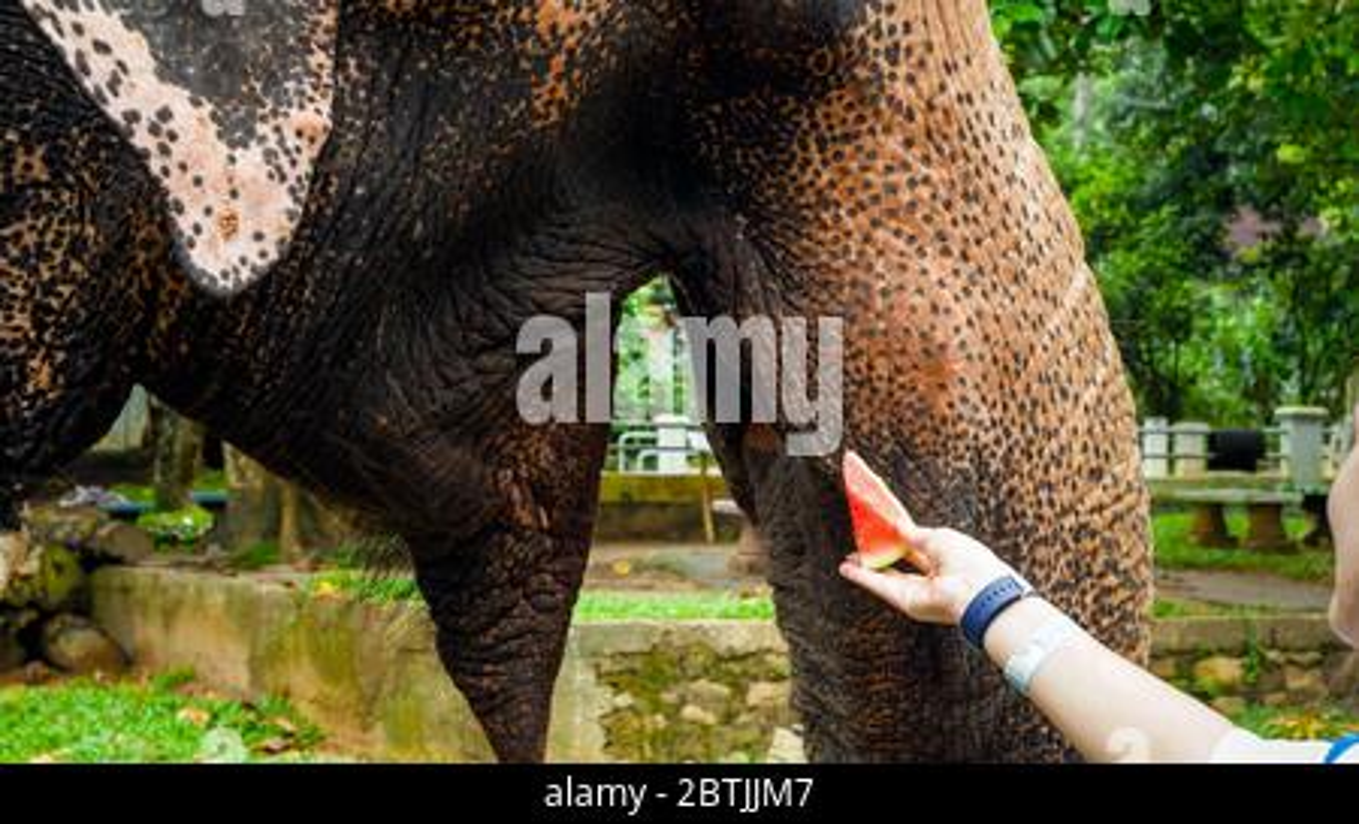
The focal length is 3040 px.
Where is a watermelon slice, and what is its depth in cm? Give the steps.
Position in the image: (877, 517)
Edge pixels: (847, 454), (895, 562)
Size in the image = √((895 - 847)² + (562 - 454)²) = 118 px
True size ≈ 12.0 cm
Distance from the camera = focal length · true size / size in the image = 3040 · 12.0 / 118 = 309.2 cm
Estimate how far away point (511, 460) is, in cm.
334.5
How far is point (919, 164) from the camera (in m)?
3.12
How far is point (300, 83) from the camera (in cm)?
283.7
